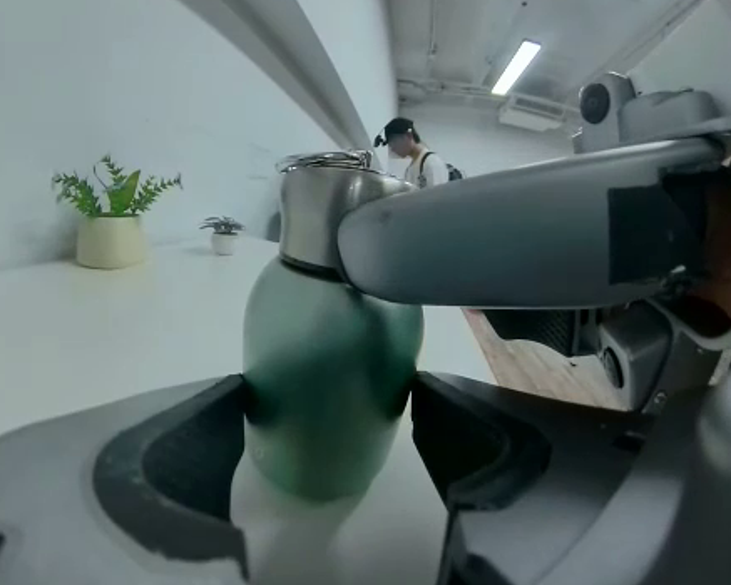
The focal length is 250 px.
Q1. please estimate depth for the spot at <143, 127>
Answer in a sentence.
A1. The camera is 31.2 cm from the spot at <143, 127>.

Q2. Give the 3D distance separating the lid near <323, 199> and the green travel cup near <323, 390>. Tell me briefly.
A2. About 5.4 cm apart.

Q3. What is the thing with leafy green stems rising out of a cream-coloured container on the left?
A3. It is a potted plant.

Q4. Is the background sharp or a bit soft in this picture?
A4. A bit soft

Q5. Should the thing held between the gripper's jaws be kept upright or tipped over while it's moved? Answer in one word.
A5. Upright

